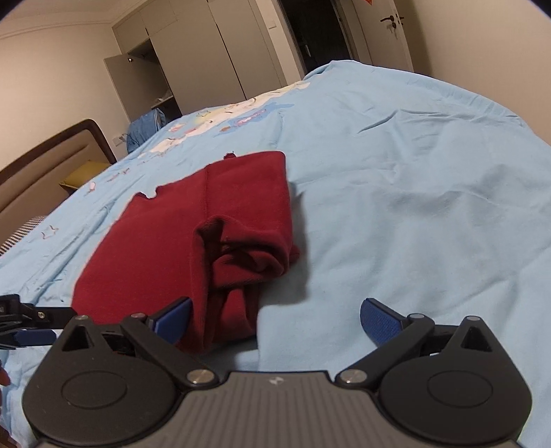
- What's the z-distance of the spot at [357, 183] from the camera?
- About 0.259 metres.
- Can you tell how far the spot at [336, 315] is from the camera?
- Approximately 0.152 metres.
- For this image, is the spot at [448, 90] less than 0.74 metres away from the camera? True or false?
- True
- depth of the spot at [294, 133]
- The camera is 0.488 metres from the spot at [294, 133].
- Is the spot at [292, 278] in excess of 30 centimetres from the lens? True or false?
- False
